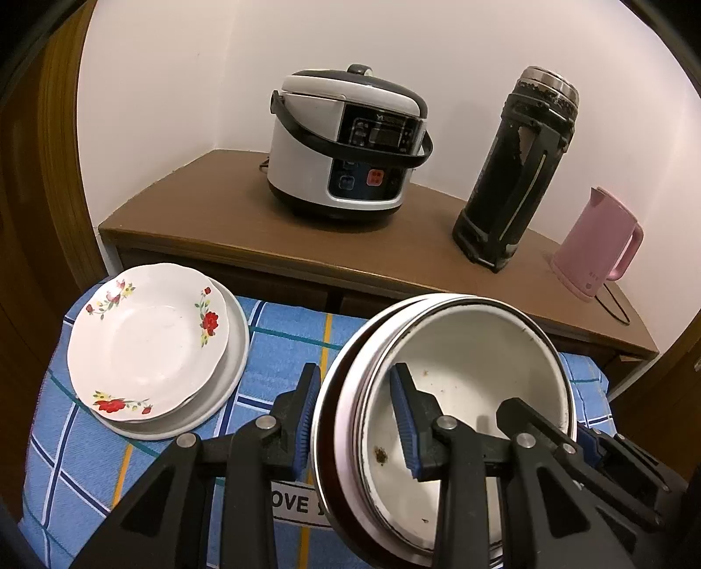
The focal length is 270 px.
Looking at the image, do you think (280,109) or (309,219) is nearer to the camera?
(280,109)

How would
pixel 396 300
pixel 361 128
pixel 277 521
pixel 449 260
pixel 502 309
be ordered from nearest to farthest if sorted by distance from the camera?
pixel 502 309 < pixel 277 521 < pixel 361 128 < pixel 396 300 < pixel 449 260

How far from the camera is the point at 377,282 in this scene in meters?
0.307

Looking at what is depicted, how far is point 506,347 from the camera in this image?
0.117m

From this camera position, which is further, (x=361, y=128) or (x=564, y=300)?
(x=564, y=300)

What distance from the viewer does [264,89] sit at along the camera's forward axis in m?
0.447

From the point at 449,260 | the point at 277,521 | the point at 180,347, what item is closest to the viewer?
the point at 277,521

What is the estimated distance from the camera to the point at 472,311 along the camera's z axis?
0.350ft

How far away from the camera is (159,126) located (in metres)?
0.305

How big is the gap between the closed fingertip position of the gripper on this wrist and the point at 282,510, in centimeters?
13.6

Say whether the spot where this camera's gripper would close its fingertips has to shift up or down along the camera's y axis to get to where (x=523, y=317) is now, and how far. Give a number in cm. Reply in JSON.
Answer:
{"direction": "up", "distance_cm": 2.7}

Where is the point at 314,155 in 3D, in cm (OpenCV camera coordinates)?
(-4.4, -16.7, 27.4)

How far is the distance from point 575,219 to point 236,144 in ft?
3.274

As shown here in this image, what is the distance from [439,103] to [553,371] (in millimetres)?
608

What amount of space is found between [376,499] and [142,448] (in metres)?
0.212

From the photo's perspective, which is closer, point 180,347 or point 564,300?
point 180,347

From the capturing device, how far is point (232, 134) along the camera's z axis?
51.8 centimetres

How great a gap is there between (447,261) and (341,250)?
15.3cm

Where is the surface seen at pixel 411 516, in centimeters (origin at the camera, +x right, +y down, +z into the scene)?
(2.6, 9.6, 9.0)

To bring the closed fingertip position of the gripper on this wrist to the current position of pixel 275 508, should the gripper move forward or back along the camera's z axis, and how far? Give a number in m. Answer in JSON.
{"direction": "forward", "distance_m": 0.023}

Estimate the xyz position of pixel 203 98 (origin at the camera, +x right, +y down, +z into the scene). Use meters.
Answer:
(-0.320, -0.436, 0.387)

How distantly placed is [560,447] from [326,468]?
94 millimetres

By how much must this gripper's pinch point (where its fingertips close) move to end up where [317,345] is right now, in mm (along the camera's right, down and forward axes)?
(-35, 10, 139)

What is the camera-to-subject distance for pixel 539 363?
107 mm

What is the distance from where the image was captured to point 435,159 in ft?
1.836

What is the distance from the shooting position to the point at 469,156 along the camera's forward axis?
0.544 m

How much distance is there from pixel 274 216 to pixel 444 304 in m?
0.310
